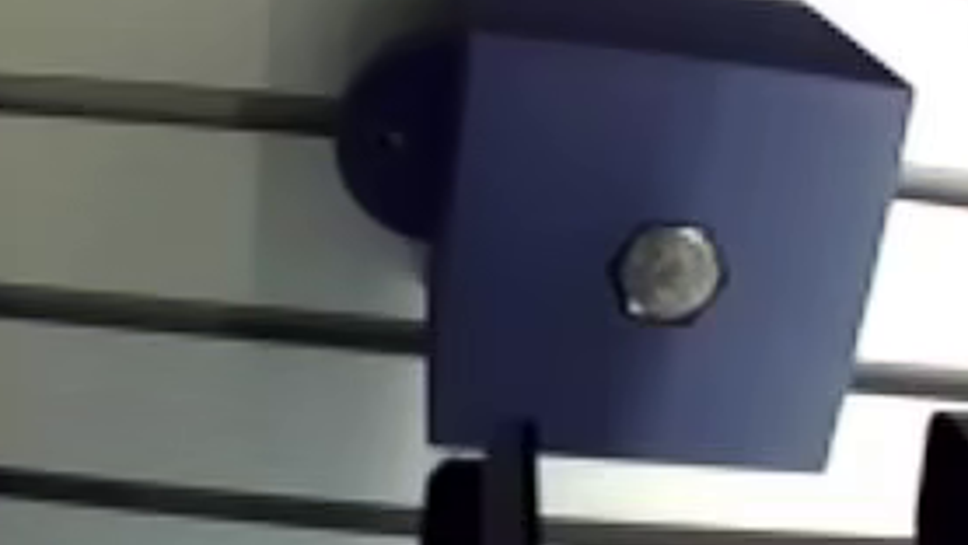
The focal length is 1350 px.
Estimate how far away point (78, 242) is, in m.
0.292
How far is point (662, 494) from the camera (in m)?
0.328
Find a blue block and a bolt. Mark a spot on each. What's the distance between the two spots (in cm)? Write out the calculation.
Blue block: pixel (581, 323), depth ≈ 22.9 cm
Bolt: pixel (669, 277), depth ≈ 22.5 cm
Offset across the image ≈ 1.6 cm
Depth offset = 22.9 − 22.5 = 0.4 cm
Distance = √(offset across the image² + depth offset²) = √(1.6² + 0.4²) = 1.6 cm
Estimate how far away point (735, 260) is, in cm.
22.5
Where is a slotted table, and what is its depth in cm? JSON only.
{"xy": [183, 5], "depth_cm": 27.2}
